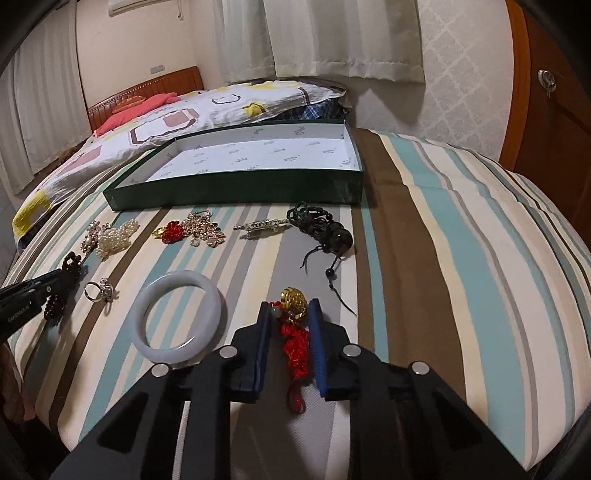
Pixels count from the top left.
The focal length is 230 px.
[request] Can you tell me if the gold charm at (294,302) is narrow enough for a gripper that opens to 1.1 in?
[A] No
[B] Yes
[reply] [B]
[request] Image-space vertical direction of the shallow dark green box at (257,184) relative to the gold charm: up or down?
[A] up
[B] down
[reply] [A]
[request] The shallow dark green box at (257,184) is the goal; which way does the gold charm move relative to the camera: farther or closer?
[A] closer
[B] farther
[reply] [B]
